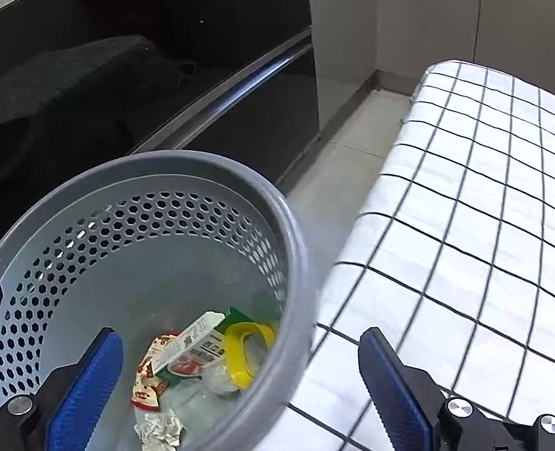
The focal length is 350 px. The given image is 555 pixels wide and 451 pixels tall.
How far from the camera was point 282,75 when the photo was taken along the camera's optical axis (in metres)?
0.675

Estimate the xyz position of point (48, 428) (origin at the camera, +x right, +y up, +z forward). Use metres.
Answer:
(-0.051, -0.046, 0.057)

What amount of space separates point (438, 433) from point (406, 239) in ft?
0.558

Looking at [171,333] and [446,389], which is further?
[171,333]

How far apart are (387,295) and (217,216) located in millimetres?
160

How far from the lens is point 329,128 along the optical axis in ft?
3.275

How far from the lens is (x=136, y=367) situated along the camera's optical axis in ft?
1.296

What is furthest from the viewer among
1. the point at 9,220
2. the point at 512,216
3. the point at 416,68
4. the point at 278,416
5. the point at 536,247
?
the point at 416,68

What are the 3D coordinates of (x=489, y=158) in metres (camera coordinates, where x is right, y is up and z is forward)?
(0.196, 0.064, 0.278)

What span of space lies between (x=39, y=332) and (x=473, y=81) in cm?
56.4

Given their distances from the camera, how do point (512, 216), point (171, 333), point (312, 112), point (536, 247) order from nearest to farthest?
point (536, 247) → point (512, 216) → point (171, 333) → point (312, 112)

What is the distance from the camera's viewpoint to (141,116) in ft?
1.375

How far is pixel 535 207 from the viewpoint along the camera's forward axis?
0.773ft

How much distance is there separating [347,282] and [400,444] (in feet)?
0.437

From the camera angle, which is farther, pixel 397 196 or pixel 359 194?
pixel 359 194

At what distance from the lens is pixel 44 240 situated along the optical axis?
269mm

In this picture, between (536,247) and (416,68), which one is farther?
(416,68)

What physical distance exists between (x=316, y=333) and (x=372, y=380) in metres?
0.088

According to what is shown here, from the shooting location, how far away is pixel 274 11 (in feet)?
1.875

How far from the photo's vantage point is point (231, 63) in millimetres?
531

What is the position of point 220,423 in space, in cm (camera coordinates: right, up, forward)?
(-2.4, -8.7, 13.6)

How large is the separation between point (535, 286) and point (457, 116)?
0.676ft

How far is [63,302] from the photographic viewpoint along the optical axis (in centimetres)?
29.5
